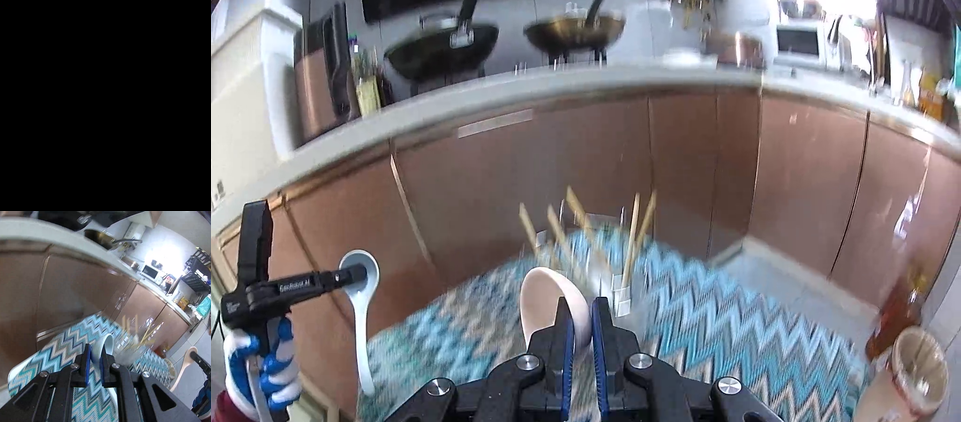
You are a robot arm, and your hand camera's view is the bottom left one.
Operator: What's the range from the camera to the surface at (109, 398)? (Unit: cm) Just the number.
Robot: 22.8
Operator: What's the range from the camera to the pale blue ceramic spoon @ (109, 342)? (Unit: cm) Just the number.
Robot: 14.1
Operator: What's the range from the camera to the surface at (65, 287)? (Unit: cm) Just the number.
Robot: 32.3
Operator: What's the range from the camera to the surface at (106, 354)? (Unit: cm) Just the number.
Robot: 9.9
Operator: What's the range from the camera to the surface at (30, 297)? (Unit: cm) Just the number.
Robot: 22.2
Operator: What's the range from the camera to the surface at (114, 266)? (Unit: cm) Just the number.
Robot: 48.8
